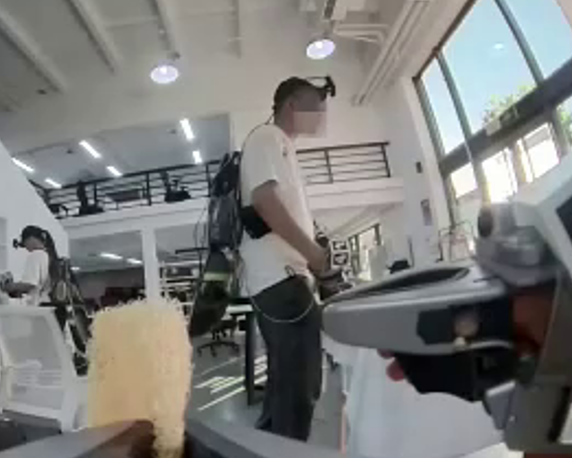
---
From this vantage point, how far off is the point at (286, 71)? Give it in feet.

about 22.5 feet

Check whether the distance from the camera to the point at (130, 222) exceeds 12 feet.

yes

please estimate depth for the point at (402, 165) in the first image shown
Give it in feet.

about 21.9 feet

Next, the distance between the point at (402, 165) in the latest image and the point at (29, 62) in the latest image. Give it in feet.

about 25.2 feet

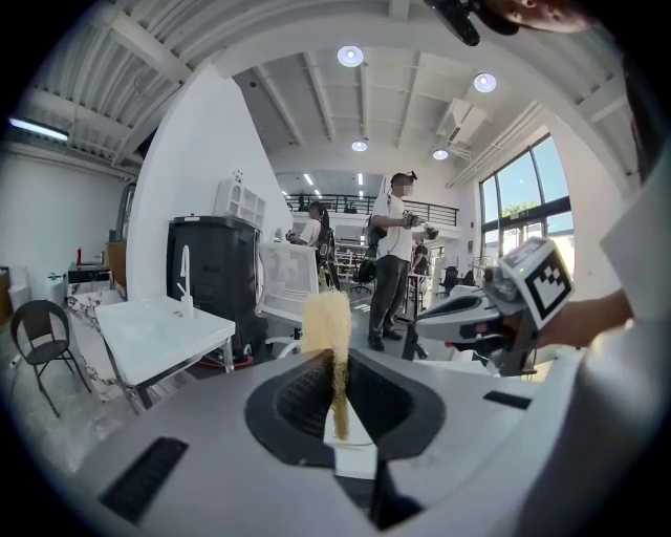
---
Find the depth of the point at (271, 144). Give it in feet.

about 18.4 feet

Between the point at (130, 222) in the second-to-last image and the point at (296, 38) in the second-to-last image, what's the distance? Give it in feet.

about 17.0 feet

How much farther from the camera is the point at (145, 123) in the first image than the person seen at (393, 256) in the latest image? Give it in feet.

15.5 feet

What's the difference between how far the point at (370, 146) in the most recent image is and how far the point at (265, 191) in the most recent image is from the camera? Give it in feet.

about 6.8 feet

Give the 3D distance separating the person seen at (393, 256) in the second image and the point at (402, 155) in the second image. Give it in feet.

about 20.3 feet

